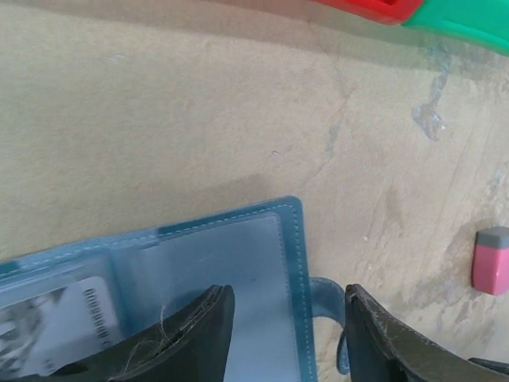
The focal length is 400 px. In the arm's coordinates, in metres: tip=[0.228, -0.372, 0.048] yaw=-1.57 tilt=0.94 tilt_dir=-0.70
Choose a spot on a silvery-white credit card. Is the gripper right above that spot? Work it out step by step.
Silvery-white credit card: pixel (28, 337)
Spot straight below the gripper: (261, 283)
Error right in the image ≈ -0.078 m
Error up in the image ≈ -0.002 m
Image right, in the arm's axes = (cos(yaw), sin(yaw)) = (cos(-1.57), sin(-1.57)) = (0.001, -1.000)
Image up, in the arm's axes = (-sin(yaw), cos(yaw)) = (1.000, 0.001)
Move = error right × image right + error up × image up = -0.078 × (0.001, -1.000) + (-0.002) × (1.000, 0.001) = (-0.002, 0.078) m
Target = tip + move = (0.228, -0.372) + (-0.002, 0.078) = (0.226, -0.294) m
Distance to move = √((-0.002)² + 0.078²) = 0.078 m
Lined up (within 0.02 m)? 0.078 ≥ 0.02, so no
